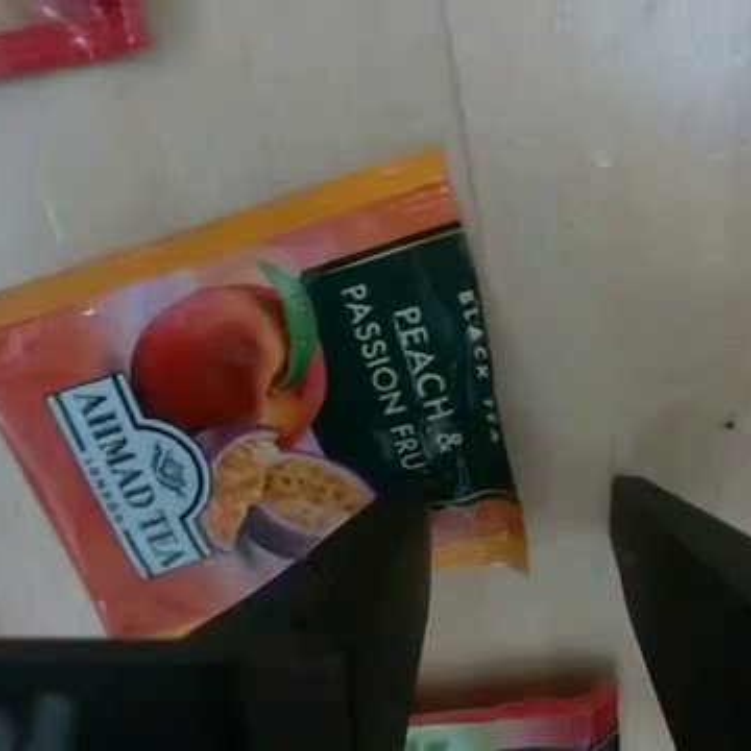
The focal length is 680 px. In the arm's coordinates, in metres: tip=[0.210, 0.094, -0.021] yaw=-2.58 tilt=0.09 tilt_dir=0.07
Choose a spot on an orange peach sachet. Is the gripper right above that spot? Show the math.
Orange peach sachet: at (249, 397)
Going straight down, the gripper lands at: (524, 495)
Error right in the picture ≈ -0.043 m
Error up in the picture ≈ 0.016 m
Picture right, in the arm's axes = (cos(yaw), sin(yaw)) = (cos(-2.58), sin(-2.58)) = (-0.846, -0.533)
Picture up, in the arm's axes = (-sin(yaw), cos(yaw)) = (0.533, -0.846)
Move = error right × picture right + error up × picture up = -0.043 × (-0.846, -0.533) + 0.016 × (0.533, -0.846) = (0.045, 0.009) m
New position = tip + move = (0.210, 0.094) + (0.045, 0.009) = (0.255, 0.103) m
Distance to move = √(0.045² + 0.009²) = 0.046 m
Lined up (within 0.02 m)? 0.046 ≥ 0.02, so no
